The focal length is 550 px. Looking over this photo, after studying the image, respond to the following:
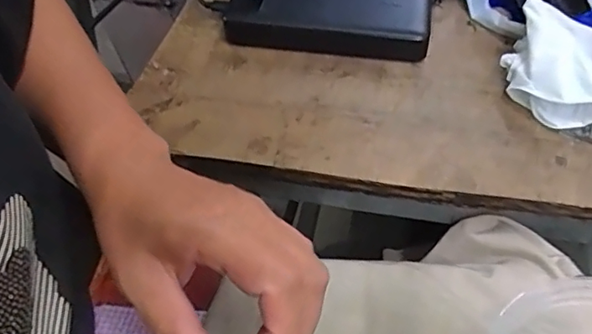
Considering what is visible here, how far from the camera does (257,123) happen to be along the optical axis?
37.5 centimetres

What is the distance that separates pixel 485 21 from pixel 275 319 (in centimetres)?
33.0

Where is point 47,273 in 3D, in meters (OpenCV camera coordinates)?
(-0.119, 0.051, 0.268)

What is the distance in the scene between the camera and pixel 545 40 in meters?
0.358

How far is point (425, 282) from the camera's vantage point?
1.062 feet

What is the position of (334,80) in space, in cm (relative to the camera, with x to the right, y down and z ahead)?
(2.9, -6.5, 40.5)

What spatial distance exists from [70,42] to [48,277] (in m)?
0.144

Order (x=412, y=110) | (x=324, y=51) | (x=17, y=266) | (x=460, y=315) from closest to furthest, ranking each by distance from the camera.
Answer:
1. (x=17, y=266)
2. (x=460, y=315)
3. (x=412, y=110)
4. (x=324, y=51)

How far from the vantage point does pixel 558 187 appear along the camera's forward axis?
0.324 metres

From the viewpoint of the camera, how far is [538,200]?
32.2cm

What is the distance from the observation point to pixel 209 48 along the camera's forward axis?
1.429 ft

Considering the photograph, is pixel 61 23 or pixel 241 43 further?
pixel 241 43

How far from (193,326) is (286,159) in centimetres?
14.3

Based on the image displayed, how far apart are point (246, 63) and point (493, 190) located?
0.670ft

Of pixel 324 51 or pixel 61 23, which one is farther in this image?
pixel 324 51

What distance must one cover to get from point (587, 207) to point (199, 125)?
0.251m

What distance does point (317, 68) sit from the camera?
414 millimetres

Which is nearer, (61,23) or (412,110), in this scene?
(61,23)

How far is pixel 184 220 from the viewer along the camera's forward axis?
0.223 metres

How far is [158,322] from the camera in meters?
0.233

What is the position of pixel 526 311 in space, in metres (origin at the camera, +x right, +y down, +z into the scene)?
(0.128, 0.080, 0.300)

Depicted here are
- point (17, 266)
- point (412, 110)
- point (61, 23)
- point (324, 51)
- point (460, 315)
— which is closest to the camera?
point (17, 266)

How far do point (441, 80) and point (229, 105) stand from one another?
0.156 m
